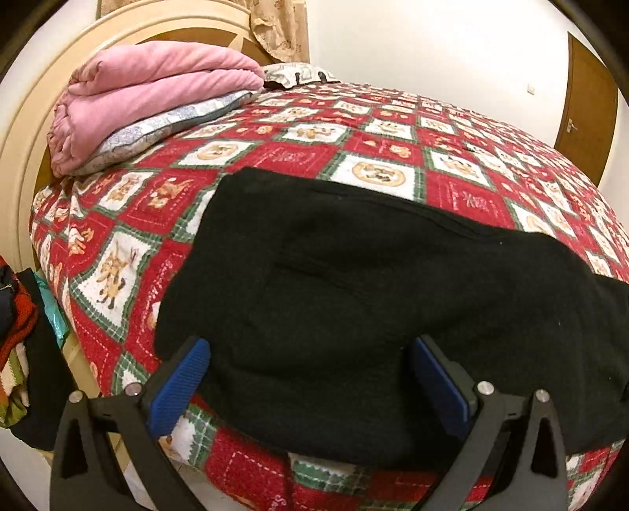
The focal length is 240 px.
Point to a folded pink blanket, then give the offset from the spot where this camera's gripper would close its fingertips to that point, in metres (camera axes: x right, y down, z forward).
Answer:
(157, 89), offset (-0.276, -0.364, 0.154)

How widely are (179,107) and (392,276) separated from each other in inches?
20.03

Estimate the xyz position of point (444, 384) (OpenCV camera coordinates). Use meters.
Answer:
(0.049, 0.042, 0.069)

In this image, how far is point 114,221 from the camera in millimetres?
194

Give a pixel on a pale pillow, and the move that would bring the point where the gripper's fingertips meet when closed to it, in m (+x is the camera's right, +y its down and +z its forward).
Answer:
[169,130], offset (-0.255, -0.289, 0.205)

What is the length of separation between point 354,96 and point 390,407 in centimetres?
79.3

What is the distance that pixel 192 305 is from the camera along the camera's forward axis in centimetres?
11.6

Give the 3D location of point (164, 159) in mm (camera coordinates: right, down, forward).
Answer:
(-199, -151, 267)

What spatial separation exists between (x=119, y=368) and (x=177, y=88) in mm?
483

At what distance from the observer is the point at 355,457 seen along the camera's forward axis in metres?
0.073

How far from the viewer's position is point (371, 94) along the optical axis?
27.39 inches

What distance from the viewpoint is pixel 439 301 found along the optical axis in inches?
4.14

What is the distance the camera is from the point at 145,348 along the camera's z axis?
0.404ft

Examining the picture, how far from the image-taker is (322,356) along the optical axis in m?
0.097

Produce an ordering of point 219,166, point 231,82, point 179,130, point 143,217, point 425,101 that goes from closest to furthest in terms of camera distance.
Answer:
point 143,217 → point 219,166 → point 179,130 → point 231,82 → point 425,101

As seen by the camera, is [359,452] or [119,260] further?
[119,260]

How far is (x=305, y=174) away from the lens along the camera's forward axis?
207 mm

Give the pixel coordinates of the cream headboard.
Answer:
(47,98)

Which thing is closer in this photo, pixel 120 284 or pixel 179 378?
pixel 179 378

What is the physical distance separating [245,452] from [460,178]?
30.8 cm
